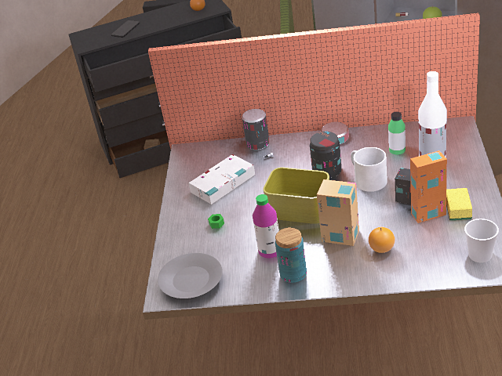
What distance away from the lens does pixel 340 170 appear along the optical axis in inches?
95.33

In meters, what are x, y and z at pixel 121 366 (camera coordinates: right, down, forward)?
(-0.455, 0.632, 2.935)

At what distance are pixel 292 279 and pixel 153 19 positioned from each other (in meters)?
2.024

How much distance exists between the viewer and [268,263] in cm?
216.9

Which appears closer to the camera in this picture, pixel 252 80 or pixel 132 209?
pixel 252 80

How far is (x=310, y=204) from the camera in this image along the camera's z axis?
223.3cm

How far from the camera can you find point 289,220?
229.4cm

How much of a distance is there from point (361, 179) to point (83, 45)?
1782 millimetres

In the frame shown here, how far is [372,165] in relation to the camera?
2295 mm

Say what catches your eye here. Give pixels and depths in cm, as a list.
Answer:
- mug (369, 168): 230.2 cm
- can (256, 129): 253.6 cm

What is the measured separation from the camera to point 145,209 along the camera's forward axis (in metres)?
3.639

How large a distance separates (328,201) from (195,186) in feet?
1.537

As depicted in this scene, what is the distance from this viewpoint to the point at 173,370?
113.76 inches

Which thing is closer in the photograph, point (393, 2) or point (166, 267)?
point (166, 267)

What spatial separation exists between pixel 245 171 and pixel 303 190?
19.2 cm

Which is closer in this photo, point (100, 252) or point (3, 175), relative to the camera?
point (100, 252)

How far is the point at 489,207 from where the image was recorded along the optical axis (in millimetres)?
2232

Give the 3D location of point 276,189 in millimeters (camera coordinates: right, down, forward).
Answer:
(73, 6, 2380)
